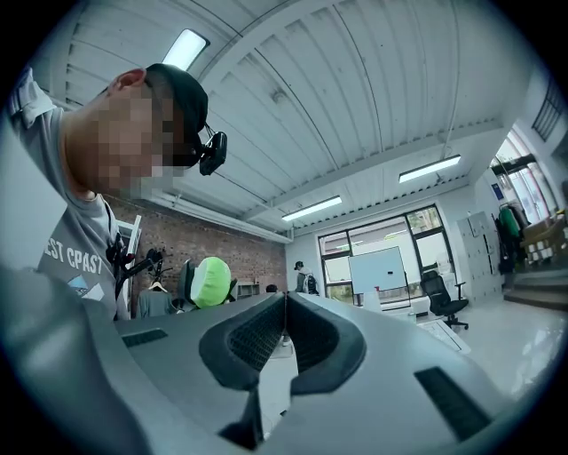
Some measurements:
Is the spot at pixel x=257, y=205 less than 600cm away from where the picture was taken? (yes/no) Yes
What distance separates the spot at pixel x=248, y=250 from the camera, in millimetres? Approximately 3276mm
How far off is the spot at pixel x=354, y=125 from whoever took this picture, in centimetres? Approximately 126.2cm
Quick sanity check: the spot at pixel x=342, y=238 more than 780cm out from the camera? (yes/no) No
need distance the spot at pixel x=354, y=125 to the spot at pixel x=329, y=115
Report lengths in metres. Approximately 0.350m
